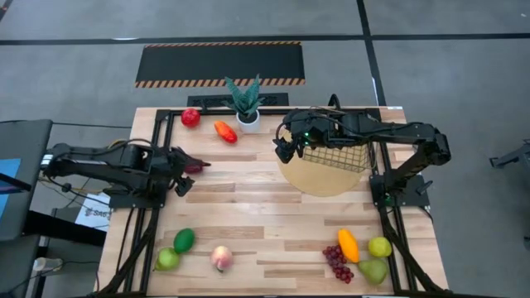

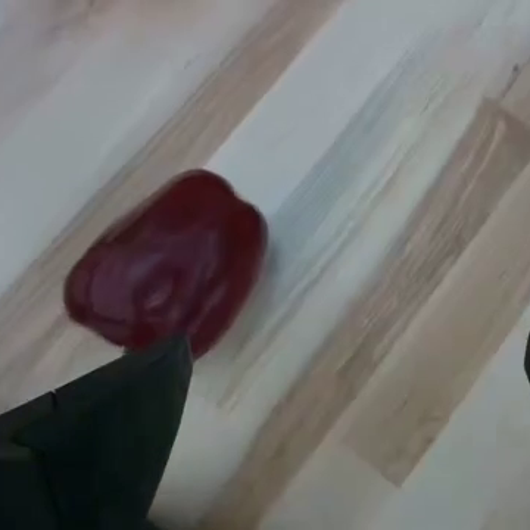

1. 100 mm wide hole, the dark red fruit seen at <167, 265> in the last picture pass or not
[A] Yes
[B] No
A
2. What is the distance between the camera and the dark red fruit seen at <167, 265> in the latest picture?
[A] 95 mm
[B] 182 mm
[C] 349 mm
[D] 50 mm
B
